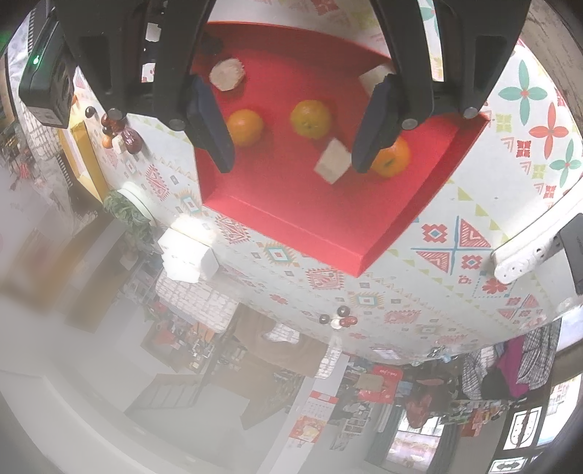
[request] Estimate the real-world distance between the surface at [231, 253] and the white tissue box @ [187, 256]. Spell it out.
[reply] ten centimetres
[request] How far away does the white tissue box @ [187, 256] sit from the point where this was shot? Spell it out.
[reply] forty-five centimetres
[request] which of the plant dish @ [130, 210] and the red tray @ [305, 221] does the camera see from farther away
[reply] the plant dish
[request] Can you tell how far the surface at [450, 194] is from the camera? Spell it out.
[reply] eighteen centimetres
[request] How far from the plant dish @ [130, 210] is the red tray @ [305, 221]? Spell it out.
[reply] forty-seven centimetres
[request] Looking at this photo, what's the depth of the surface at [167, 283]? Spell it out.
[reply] ninety-one centimetres
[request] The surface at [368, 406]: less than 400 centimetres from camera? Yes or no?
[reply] yes
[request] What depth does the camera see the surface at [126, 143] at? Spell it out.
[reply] twenty-seven centimetres
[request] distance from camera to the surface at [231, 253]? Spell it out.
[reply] forty-five centimetres
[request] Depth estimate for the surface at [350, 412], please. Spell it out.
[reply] two hundred centimetres
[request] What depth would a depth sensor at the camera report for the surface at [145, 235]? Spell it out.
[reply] fifty-one centimetres
